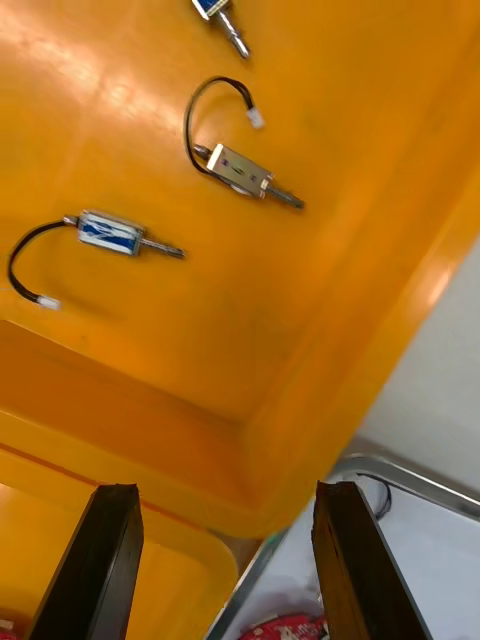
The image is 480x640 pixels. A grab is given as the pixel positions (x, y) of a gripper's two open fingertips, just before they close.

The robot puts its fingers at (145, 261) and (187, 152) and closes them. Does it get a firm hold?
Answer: No

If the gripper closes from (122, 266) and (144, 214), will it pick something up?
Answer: Yes

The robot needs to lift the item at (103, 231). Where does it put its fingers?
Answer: [[125, 274], [143, 205]]

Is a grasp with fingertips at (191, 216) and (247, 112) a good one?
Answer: Yes

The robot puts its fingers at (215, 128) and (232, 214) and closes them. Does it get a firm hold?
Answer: Yes

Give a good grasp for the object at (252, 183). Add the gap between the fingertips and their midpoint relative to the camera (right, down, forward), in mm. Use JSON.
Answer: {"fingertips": [[225, 211], [259, 143]], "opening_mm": 37, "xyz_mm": [6, -67, 200]}

